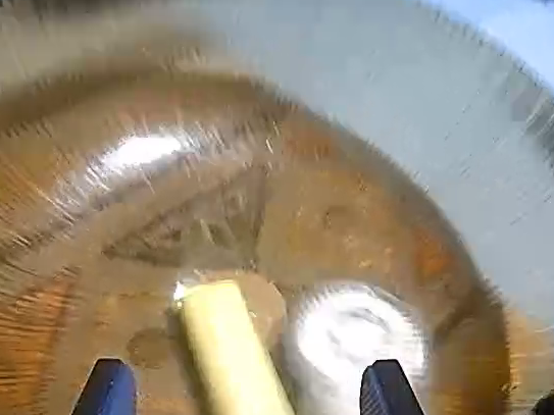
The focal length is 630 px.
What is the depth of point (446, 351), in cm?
23.3
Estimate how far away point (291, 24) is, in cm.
27.7
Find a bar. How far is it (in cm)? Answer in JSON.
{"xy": [245, 402], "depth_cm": 19.7}
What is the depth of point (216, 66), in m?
0.287
